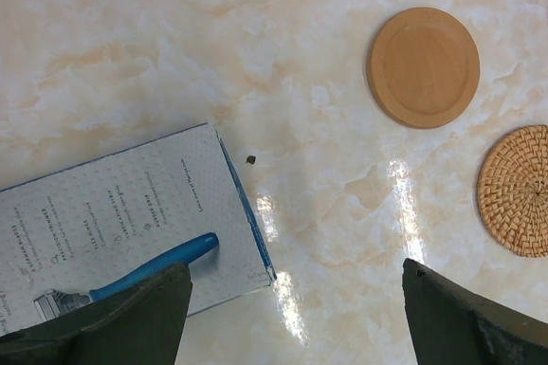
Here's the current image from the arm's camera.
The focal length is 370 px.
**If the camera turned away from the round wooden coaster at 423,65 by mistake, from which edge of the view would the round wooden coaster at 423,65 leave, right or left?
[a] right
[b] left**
[a]

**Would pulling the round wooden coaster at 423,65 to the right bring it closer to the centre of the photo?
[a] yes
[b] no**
[b]

